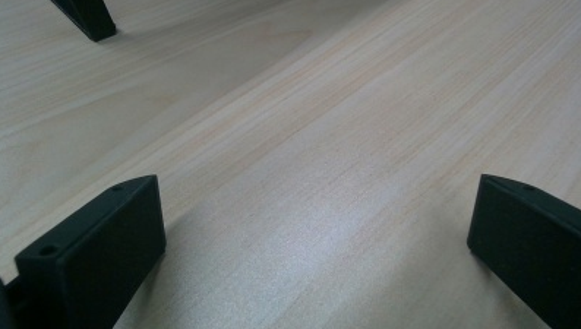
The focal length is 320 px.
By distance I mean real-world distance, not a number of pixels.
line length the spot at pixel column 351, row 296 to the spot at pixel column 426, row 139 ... 9.3cm
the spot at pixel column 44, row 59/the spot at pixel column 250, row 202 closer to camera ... the spot at pixel column 250, row 202
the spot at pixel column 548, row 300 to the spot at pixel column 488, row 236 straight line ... 2.1cm
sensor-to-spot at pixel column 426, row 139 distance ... 16.8cm
